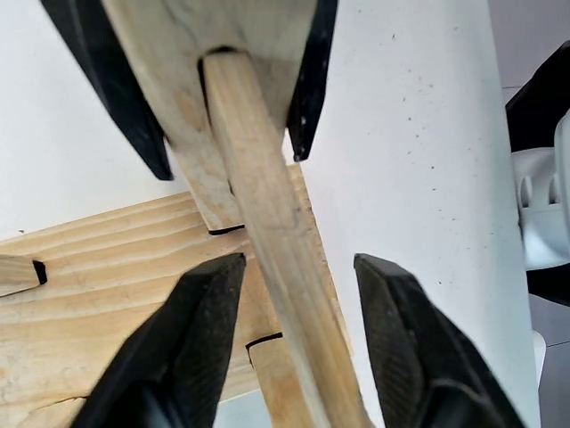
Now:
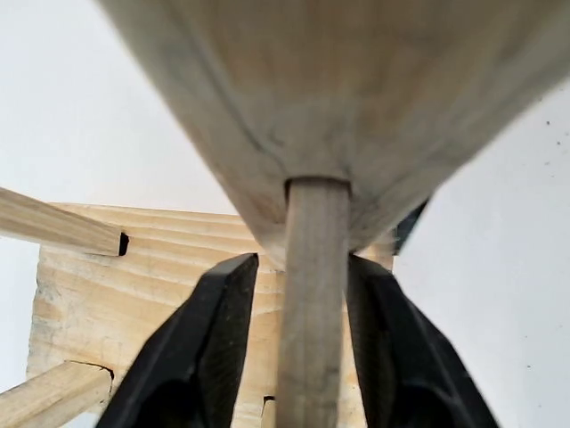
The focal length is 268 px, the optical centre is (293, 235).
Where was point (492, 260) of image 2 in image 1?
[374, 223]
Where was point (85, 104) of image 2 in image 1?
out of view
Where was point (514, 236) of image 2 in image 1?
[390, 204]
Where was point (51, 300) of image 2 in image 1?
out of view
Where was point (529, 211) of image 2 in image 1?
[401, 184]
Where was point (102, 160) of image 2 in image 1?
[15, 145]
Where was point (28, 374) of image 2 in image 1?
out of view
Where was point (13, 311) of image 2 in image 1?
out of view
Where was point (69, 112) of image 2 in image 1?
out of view
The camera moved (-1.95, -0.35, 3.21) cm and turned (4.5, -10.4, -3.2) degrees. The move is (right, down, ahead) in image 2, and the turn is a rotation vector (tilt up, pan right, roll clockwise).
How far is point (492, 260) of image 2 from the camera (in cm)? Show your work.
In image 1: (374, 223)
Lens distortion: small
Corrected for the turn = (374, 223) rotated by (-4.5, 10.4, 3.2) degrees = (431, 250)
Parallax in x = 431 - 492 = -61 px
Pixels from centre = 431 - 293 = 138 px
Depth = (focal length × move right - pixels from centre × move ahead) / parallax = (268 × (-1.95) - 138 × 3.21) / (-61) = (-522.6 - 442.98) / (-61) = -965.58 / (-61) = 15.8 cm
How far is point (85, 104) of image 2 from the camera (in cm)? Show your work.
In image 1: out of view, so can't triangulate
Depth by eye ≈ 19.8 cm
